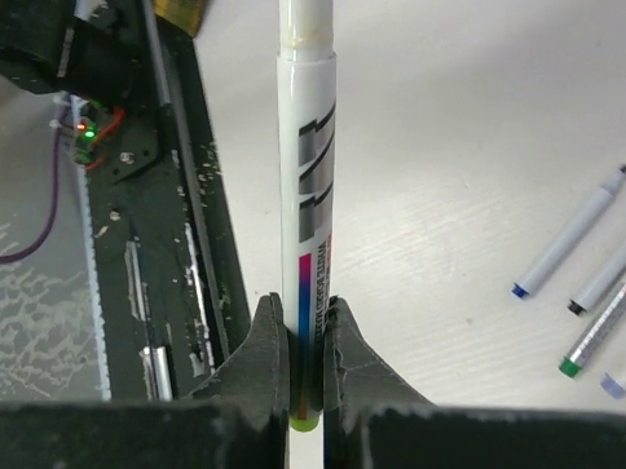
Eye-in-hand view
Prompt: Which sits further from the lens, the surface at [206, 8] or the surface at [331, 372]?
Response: the surface at [206, 8]

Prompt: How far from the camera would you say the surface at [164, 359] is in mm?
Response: approx. 401 mm

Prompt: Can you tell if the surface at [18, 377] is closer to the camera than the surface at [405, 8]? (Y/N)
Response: N

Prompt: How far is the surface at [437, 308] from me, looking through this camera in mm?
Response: approx. 300 mm

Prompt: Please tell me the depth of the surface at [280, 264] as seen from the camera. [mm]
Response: approx. 363 mm

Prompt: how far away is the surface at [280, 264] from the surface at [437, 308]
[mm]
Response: approx. 119 mm

